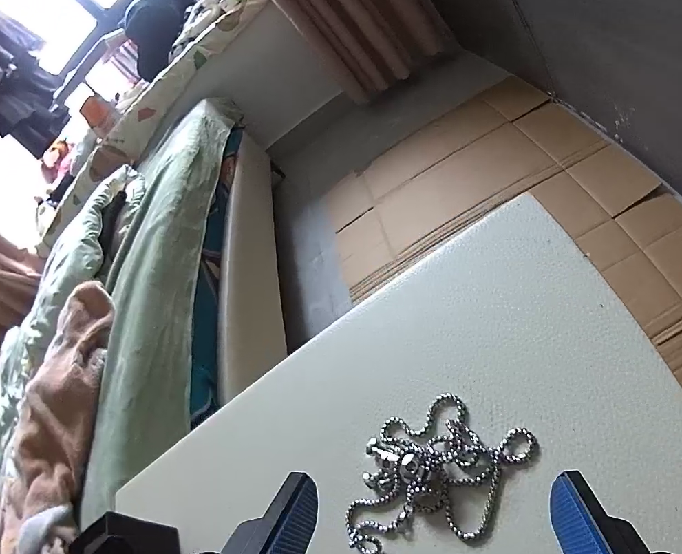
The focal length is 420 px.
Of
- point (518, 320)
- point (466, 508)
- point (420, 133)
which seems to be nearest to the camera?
point (466, 508)

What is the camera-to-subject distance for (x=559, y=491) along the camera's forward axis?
0.088 meters

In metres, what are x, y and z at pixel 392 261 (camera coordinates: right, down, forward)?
(0.114, -0.034, 0.946)

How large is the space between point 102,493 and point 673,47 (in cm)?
87.6

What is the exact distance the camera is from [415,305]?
0.713ft

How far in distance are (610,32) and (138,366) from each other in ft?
2.765

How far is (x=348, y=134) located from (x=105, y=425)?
4.207 ft

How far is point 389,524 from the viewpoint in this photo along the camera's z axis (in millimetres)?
159

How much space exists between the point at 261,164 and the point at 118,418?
1137 millimetres

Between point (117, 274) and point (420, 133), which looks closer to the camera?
point (117, 274)

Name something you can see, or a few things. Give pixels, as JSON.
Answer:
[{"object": "necklace", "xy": [438, 482]}]

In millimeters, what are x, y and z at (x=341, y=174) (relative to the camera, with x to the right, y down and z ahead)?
(-9, -329, 1340)

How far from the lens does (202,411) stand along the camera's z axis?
553mm

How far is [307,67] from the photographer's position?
147.6 centimetres

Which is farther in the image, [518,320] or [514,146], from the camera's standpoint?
[514,146]

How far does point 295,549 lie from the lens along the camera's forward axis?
0.088 m

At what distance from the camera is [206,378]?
606 millimetres

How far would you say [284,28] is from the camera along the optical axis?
1.355 metres
